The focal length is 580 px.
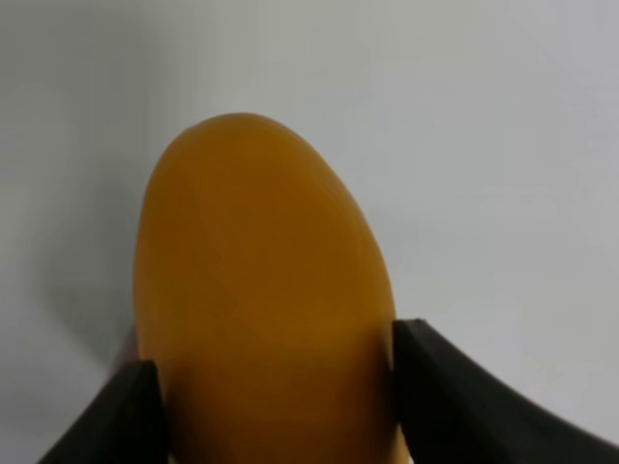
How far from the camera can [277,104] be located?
0.268m

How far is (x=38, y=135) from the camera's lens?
255 millimetres

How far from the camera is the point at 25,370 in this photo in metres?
0.260

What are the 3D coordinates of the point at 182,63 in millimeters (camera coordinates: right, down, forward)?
(-56, -77, 262)

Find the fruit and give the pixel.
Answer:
(262,290)

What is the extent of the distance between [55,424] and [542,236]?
0.799ft

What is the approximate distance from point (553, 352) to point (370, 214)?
0.115 m

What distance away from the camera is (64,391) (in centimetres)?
26.3

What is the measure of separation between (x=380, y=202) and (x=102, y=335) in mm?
141

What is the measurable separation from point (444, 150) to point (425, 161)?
0.43 inches

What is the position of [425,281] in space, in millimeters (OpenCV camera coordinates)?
(57, 22, 281)

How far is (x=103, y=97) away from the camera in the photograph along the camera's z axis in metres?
0.259

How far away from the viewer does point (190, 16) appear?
0.855ft

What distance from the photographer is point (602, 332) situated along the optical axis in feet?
0.962

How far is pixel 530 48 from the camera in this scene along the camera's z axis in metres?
0.281
